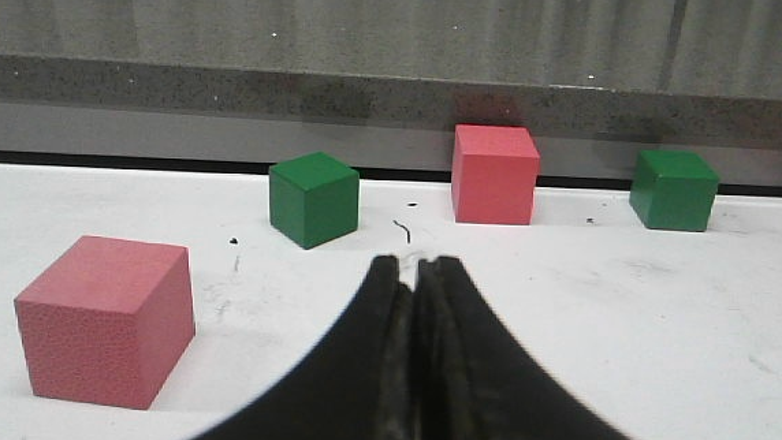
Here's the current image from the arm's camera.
Estimate the pink cube near 104,319's real width, not how big it looks in the image. Use mm. about 91 mm
What width must the gripper clear to close on the green cube near 315,189? Use mm. about 64 mm
Which of the two, the pink cube near 104,319 or the green cube near 315,189, is further from the camera? the green cube
